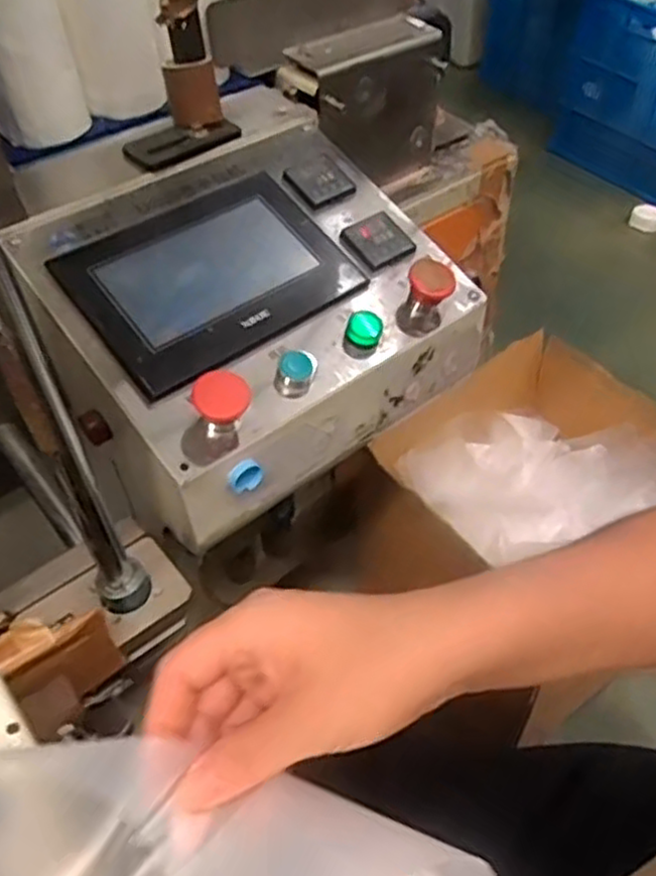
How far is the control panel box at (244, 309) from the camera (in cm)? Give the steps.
Edge pixels: (70, 409), (406, 214)
Physical size ≈ 34.1 cm
Size in pixels = √((406 − 70)² + (409 − 214)²) = 388 px
Focal length ≈ 730 px
Depth = focal length × physical size / size in pixels = 730 × 34.1 / 388 = 64.2 cm
